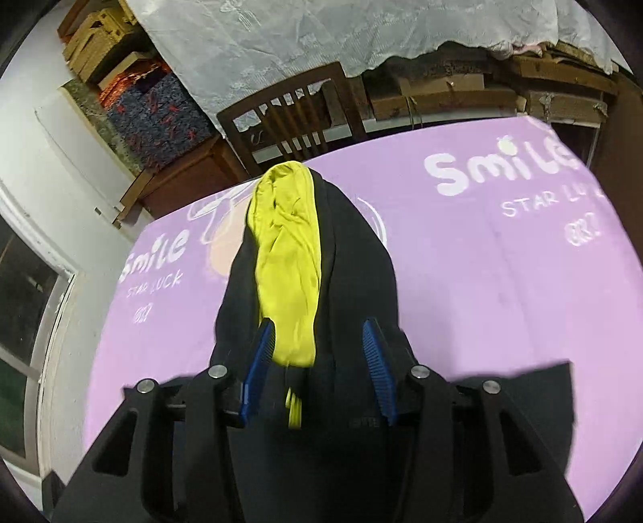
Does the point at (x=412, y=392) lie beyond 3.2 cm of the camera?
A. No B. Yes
B. Yes
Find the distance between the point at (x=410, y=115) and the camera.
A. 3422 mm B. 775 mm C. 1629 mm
B. 775 mm
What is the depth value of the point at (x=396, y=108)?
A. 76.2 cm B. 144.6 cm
A. 76.2 cm
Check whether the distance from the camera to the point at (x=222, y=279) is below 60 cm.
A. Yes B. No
A. Yes
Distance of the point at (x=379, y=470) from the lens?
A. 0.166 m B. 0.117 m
B. 0.117 m
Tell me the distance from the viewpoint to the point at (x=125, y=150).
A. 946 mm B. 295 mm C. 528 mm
A. 946 mm
